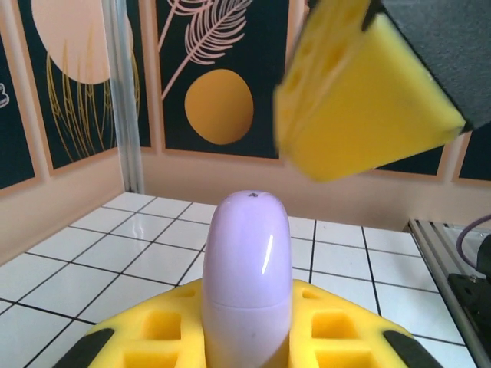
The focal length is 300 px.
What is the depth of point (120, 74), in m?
0.750
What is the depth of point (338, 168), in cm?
7.8
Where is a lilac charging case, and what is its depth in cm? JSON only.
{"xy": [245, 291], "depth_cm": 6.0}
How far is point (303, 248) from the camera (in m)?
0.579
